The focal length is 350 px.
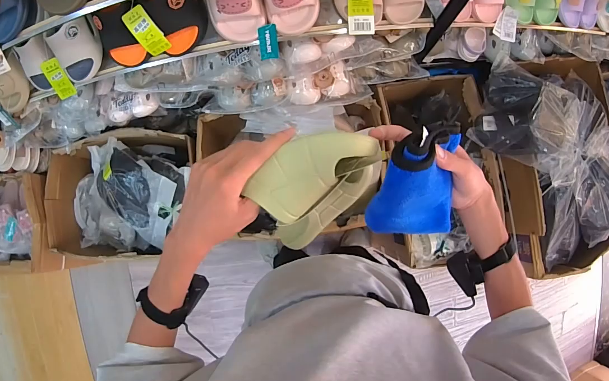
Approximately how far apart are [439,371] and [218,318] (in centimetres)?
137.9

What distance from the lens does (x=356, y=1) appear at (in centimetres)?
62.0

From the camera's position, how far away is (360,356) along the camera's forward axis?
32.4 centimetres

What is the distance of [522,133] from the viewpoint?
0.765 m

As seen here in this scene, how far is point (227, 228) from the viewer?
0.369 metres

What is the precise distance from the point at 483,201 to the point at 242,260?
51.87 inches

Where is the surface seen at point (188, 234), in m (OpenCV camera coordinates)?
(-0.127, 0.050, 0.362)

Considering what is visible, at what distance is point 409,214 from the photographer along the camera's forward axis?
389mm

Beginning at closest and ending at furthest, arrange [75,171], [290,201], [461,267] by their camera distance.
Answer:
[290,201] < [461,267] < [75,171]

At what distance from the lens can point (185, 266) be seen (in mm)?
378

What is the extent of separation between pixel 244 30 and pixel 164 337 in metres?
0.592

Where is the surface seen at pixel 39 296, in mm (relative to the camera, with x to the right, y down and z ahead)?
(-1551, 679, 1537)

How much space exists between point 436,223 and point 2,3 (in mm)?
763

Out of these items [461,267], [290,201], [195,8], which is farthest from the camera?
[195,8]

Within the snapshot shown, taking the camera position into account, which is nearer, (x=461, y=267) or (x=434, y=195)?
(x=434, y=195)

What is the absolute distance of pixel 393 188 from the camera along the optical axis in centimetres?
34.9

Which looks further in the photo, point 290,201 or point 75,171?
point 75,171

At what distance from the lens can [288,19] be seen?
652 millimetres

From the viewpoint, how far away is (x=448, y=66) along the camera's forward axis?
101.7 centimetres

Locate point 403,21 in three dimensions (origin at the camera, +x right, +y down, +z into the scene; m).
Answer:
(0.231, -0.368, 0.681)

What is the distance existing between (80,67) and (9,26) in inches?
9.90

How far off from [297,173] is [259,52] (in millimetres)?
478
